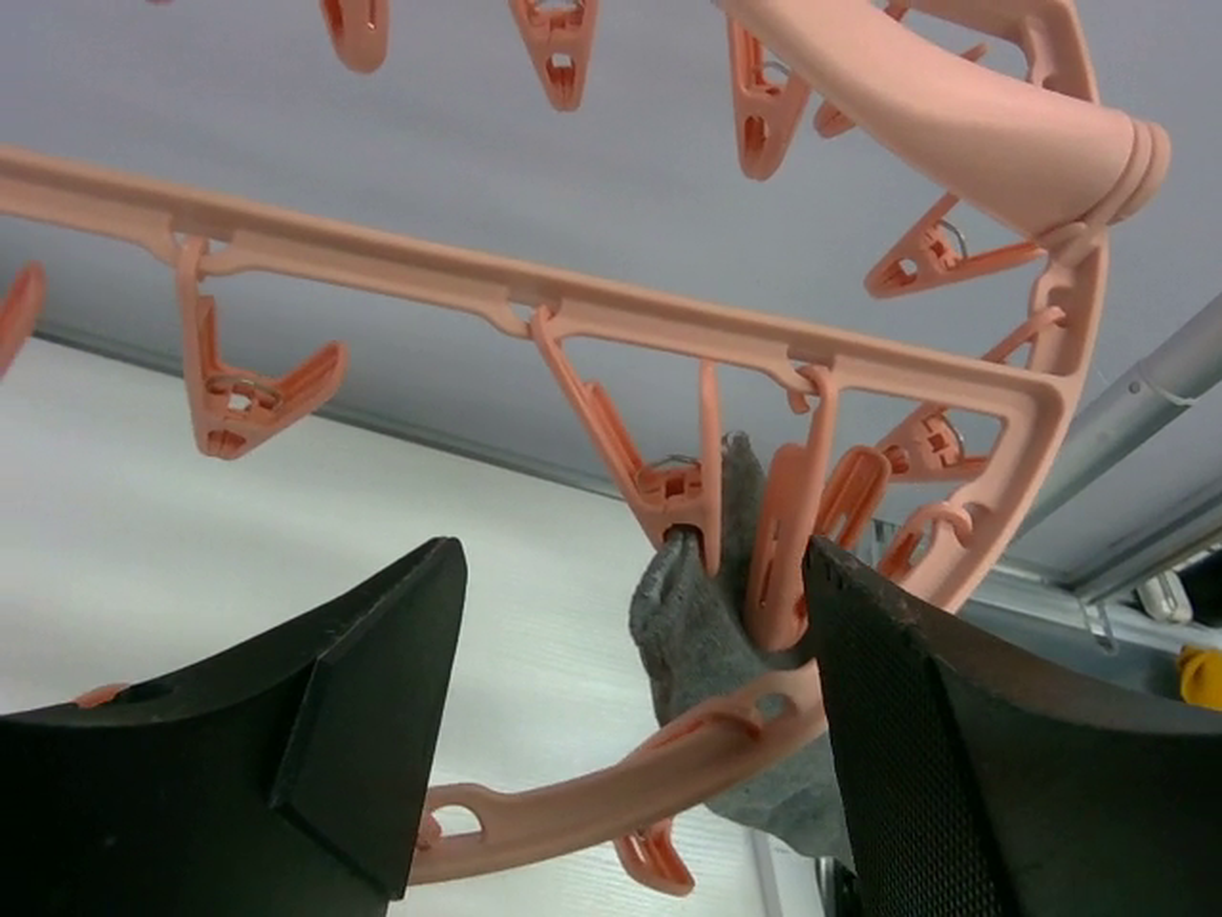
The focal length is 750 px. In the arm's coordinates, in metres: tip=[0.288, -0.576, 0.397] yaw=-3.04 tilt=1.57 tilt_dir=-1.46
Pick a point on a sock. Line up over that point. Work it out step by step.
Sock: at (711, 621)
Going straight down, the gripper lands at: (460, 898)
Gap right in the picture ≈ 0.025 m
Gap up in the picture ≈ -0.001 m
Picture right, in the arm's axes = (cos(yaw), sin(yaw)) = (cos(-3.04), sin(-3.04)) = (-0.995, -0.101)
Picture up, in the arm's axes = (-sin(yaw), cos(yaw)) = (0.101, -0.995)
Move = gap right · picture right + gap up · picture up = 0.025 · (-0.995, -0.101) + (-0.001) · (0.101, -0.995) = (-0.025, -0.002) m
New position = tip + move = (0.288, -0.576) + (-0.025, -0.002) = (0.263, -0.578) m
Distance to move = √((-0.025)² + (-0.002)²) = 0.025 m
Lined up to begin with (within 0.02 m)? 0.025 ≥ 0.02, so no
